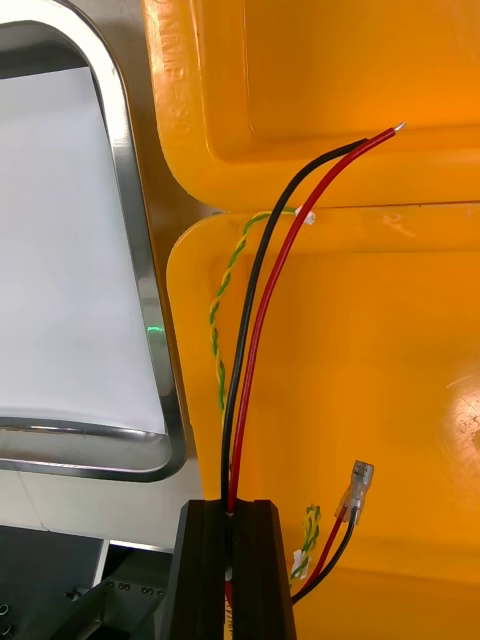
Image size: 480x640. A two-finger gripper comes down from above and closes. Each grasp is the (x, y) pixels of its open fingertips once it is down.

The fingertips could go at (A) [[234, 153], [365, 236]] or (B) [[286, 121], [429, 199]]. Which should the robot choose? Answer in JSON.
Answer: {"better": "A", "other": "slips"}

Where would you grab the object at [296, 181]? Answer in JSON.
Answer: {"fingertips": [[270, 164], [335, 218]]}

